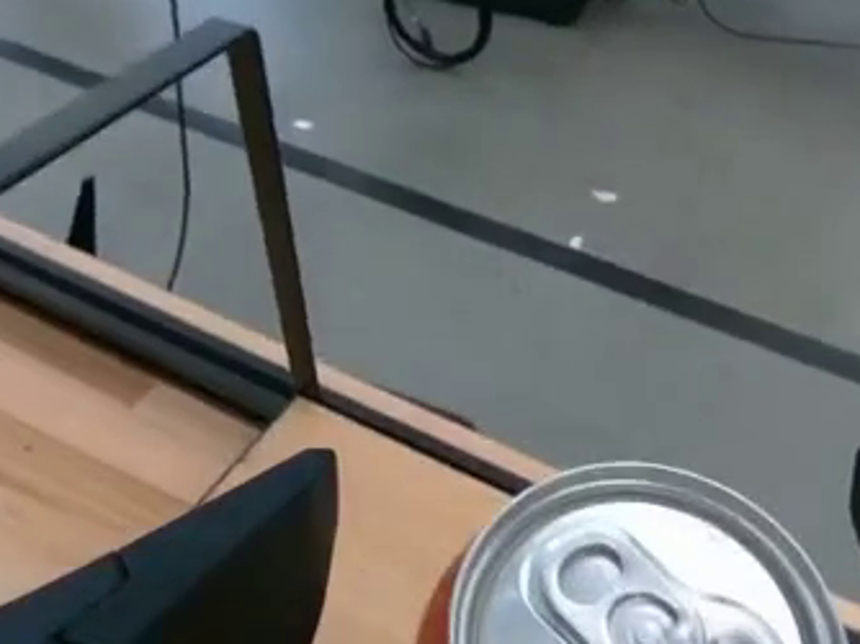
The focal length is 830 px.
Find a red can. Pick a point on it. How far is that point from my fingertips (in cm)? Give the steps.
Where the fingertips would meet: at (608, 474), depth ~ 10.9 cm
Red can: at (650, 637), depth ~ 11.3 cm
Forward = object depth - fingertip depth = 11.3 - 10.9 = 0.4 cm
Right of the fingertips ~ 0.6 cm
Down from the fingertips ~ 2.3 cm
Total distance = sqrt(forward**2 + right**2 + down**2) = sqrt(0.4**2 + 0.6**2 + 2.3**2) = 2.4 cm
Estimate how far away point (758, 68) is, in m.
2.250
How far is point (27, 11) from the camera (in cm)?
219.0
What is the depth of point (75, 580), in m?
0.069
